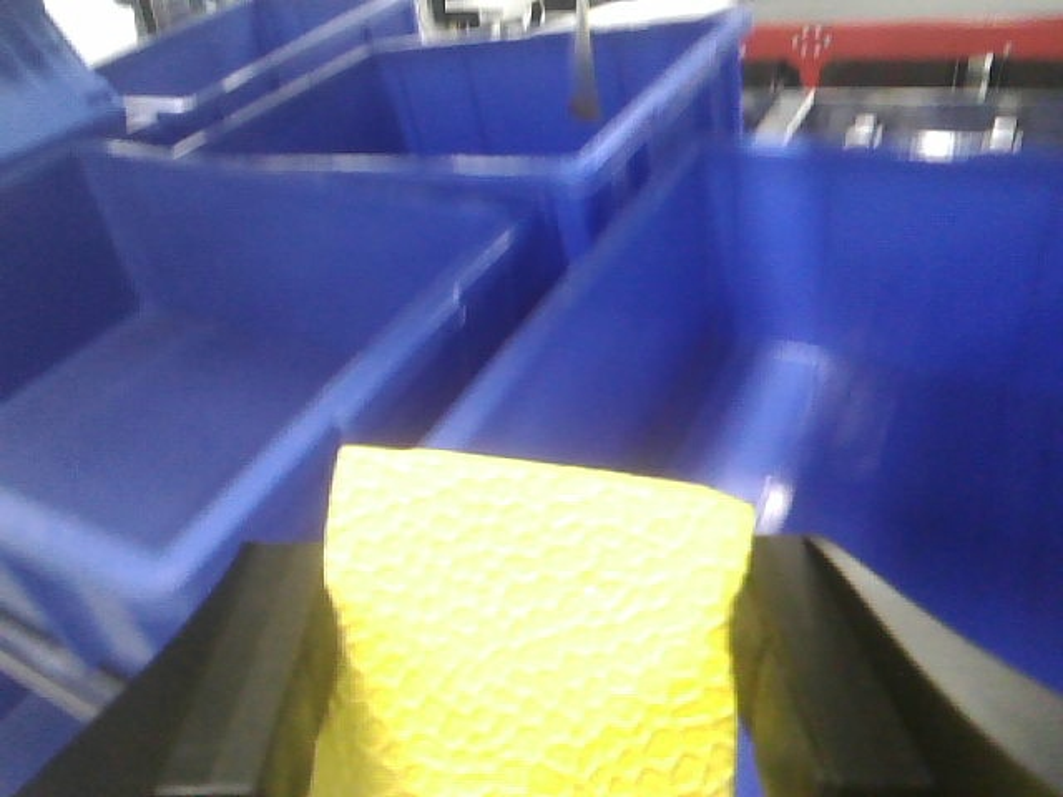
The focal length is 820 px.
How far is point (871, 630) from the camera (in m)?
0.09
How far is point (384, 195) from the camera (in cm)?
62.1
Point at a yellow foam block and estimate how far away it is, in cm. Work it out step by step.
Position in the image: (532, 640)
Opposite edges: (309, 619), (731, 651)
Apparent span = √((731 − 309)² + (651 − 619)²) = 423 px
Physical span ≈ 5.5 cm
Distance from the camera = focal length × physical span ÷ apparent span = 820 × 5.5 ÷ 423 = 10.7 cm
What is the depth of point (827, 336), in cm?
64.5
